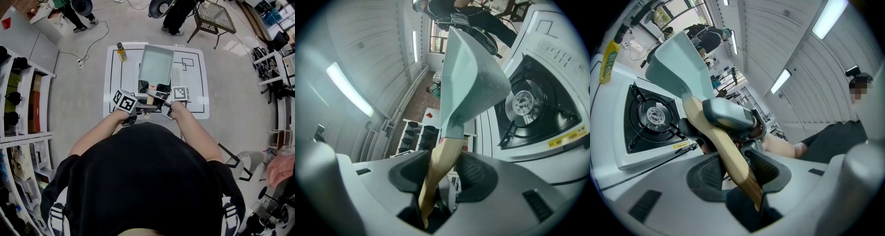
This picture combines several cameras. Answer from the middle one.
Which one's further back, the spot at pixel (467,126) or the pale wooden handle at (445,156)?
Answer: the spot at pixel (467,126)
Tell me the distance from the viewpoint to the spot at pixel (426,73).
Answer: 373.2 cm
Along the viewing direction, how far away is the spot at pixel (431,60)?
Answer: 322.8 cm
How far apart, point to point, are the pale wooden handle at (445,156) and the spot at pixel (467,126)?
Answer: 187.1 cm
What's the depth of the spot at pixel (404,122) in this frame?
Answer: 223.8 cm
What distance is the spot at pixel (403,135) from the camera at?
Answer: 145.3 cm
